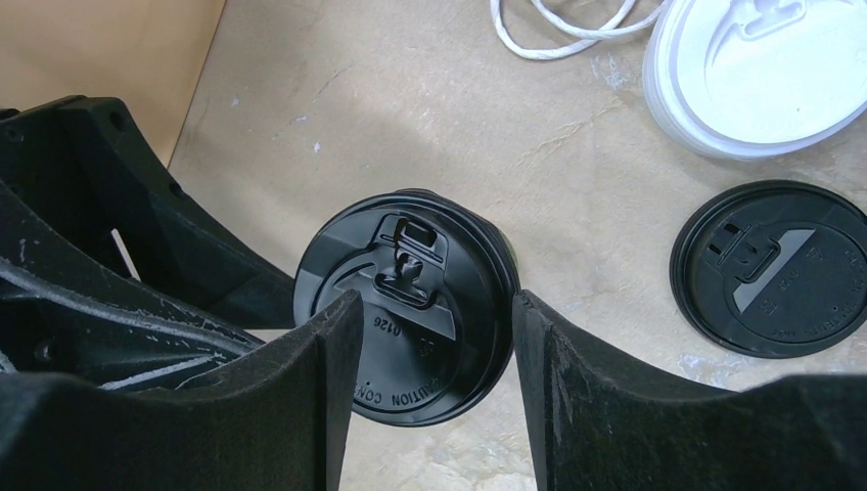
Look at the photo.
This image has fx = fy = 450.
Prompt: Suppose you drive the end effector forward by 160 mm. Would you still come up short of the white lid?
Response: Nope

